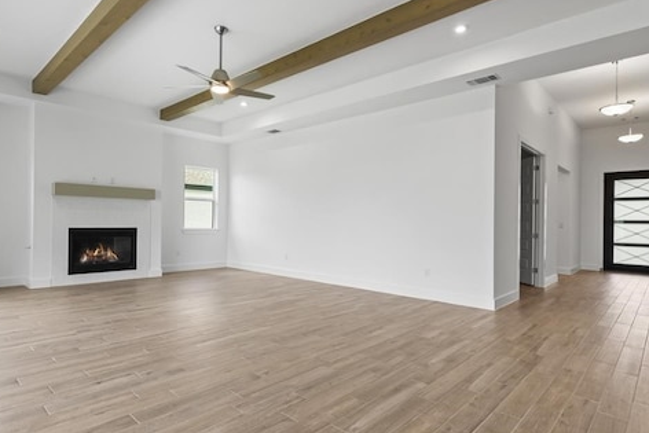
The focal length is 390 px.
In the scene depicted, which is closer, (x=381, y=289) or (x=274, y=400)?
(x=274, y=400)

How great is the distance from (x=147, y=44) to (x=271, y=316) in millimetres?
3535

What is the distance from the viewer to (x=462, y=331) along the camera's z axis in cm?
393

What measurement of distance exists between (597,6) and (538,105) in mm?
3201

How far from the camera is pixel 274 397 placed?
2400 mm

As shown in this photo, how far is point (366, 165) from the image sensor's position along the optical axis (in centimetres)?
645

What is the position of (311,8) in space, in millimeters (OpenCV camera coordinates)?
(-135, -2024, 3819)

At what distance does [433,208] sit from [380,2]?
287 centimetres

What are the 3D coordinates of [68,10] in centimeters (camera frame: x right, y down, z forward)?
(-259, -208, 385)

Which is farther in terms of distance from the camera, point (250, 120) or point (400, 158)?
point (250, 120)

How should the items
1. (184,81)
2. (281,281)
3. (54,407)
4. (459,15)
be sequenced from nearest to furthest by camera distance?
(54,407) → (459,15) → (184,81) → (281,281)

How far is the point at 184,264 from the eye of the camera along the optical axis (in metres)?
8.29

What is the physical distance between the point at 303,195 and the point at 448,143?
3007 millimetres

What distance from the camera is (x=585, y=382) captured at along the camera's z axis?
9.00ft

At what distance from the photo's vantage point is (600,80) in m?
6.45

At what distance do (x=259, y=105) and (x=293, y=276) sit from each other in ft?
10.8

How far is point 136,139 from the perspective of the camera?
7275 mm

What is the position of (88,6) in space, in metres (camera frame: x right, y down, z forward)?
(-2.34, -2.08, 3.78)

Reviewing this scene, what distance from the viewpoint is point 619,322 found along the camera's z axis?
4.45 metres

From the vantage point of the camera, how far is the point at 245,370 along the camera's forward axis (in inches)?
111

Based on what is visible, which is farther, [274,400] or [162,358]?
[162,358]

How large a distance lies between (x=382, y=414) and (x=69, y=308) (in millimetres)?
4261

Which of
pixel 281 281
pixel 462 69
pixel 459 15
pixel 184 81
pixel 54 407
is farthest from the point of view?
pixel 281 281
